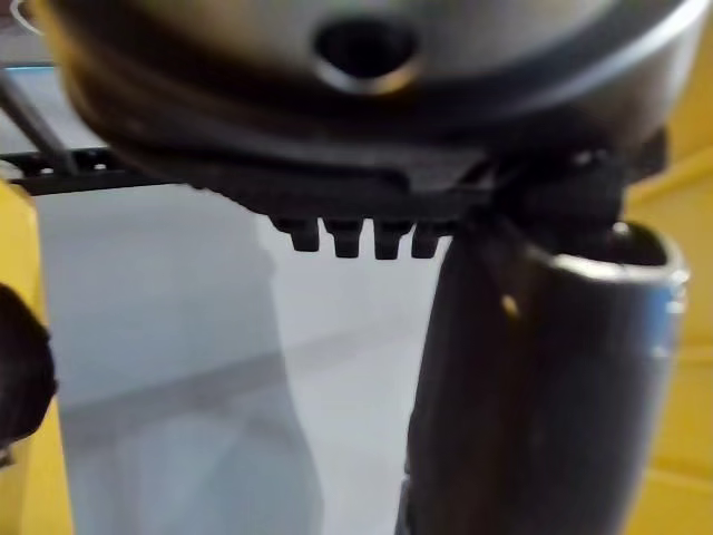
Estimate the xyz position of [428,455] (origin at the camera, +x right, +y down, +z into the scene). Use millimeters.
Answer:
(11, 33, 64)

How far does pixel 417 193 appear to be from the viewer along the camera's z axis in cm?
5.2

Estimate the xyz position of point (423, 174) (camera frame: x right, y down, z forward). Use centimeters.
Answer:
(0.8, -1.6, 4.8)

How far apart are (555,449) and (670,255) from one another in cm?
3.2

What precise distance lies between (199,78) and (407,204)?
0.032 m

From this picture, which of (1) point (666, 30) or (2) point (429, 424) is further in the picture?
(2) point (429, 424)

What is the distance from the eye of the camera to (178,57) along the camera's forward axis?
0.038 metres

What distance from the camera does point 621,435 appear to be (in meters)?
0.045

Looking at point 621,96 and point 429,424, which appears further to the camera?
point 429,424

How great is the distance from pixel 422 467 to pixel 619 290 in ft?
0.157

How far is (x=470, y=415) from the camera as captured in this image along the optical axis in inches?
2.19

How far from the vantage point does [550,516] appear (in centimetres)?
4.9

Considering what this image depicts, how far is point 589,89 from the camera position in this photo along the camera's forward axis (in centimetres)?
4.0

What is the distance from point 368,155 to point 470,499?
0.058 metres

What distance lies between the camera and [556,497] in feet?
0.159

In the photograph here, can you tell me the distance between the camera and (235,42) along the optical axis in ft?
0.123

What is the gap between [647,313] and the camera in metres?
0.042

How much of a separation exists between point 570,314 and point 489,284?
1.2 centimetres

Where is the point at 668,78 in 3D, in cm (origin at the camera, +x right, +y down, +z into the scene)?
(3.7, -2.6, 4.1)

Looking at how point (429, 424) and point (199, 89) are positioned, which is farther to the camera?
point (429, 424)
